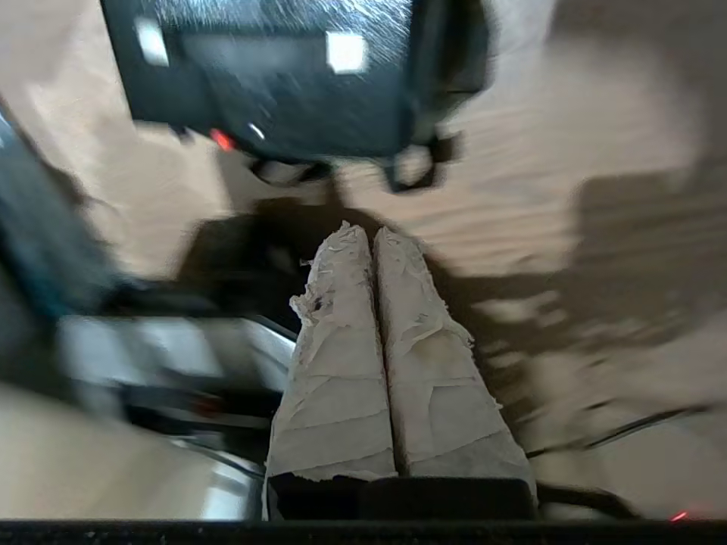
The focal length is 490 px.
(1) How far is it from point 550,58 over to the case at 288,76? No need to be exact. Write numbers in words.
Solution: Twenty-six centimetres.
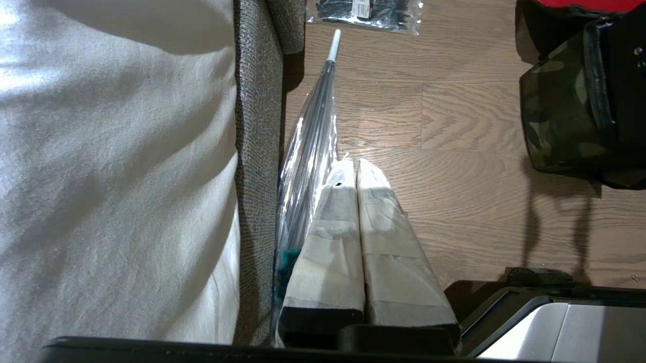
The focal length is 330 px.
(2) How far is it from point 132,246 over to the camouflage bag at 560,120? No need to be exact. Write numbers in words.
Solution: Sixty-four centimetres.
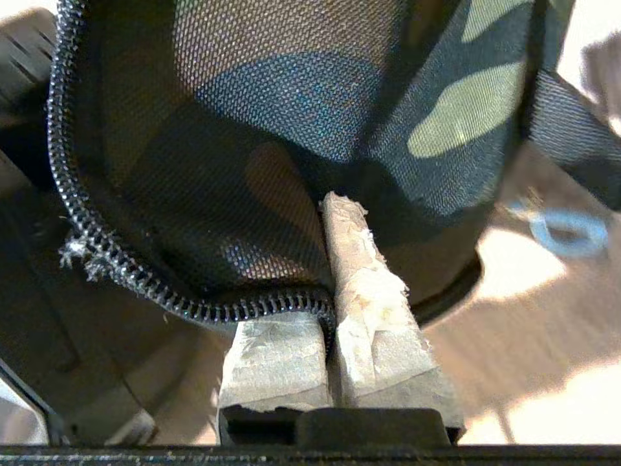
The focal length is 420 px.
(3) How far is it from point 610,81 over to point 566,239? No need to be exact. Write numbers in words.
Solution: Eleven centimetres.
